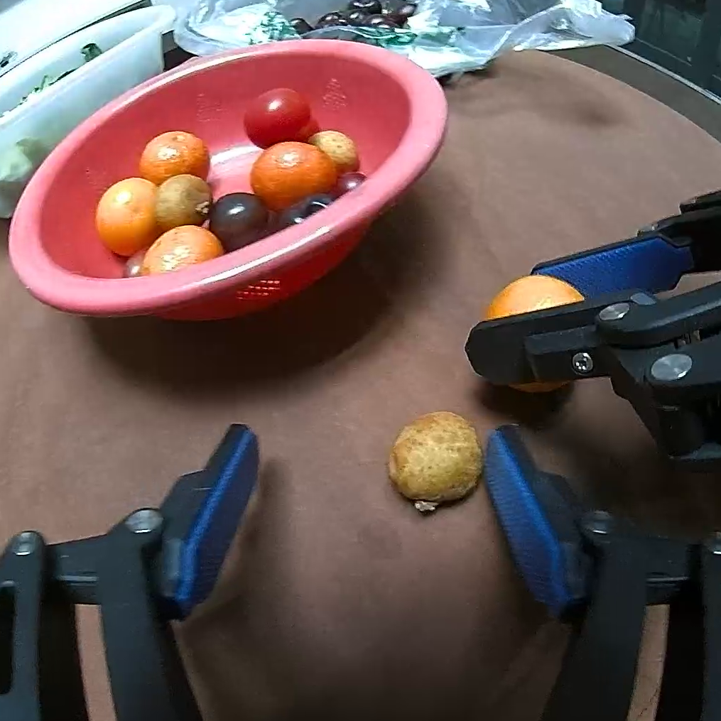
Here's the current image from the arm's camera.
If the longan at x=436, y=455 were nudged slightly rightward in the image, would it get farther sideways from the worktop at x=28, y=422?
yes
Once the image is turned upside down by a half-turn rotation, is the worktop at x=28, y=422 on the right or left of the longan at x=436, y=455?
right
